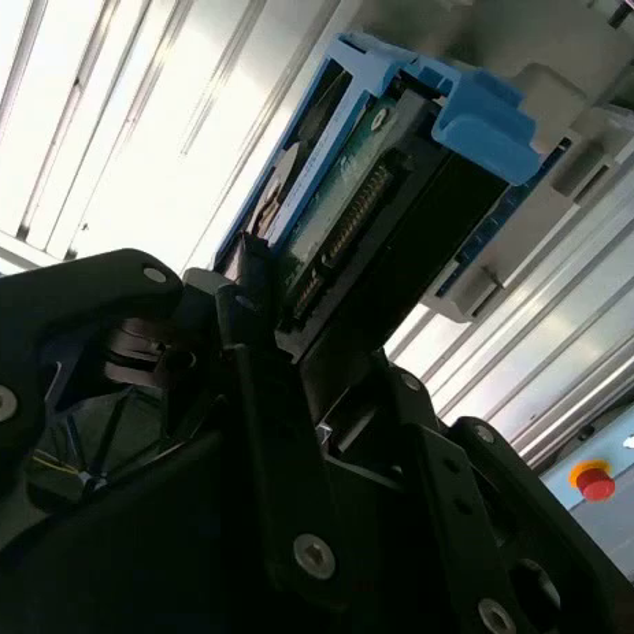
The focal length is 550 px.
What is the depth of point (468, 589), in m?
0.072
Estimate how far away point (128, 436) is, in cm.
157.7
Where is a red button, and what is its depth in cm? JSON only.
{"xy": [594, 482], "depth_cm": 47.3}
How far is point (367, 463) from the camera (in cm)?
11.4
